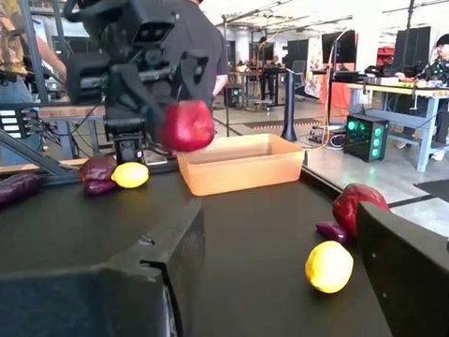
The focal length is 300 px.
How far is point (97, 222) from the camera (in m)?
0.50
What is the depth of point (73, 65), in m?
0.32
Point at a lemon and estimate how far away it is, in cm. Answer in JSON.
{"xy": [329, 262], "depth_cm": 33.9}
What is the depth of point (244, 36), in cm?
514.5
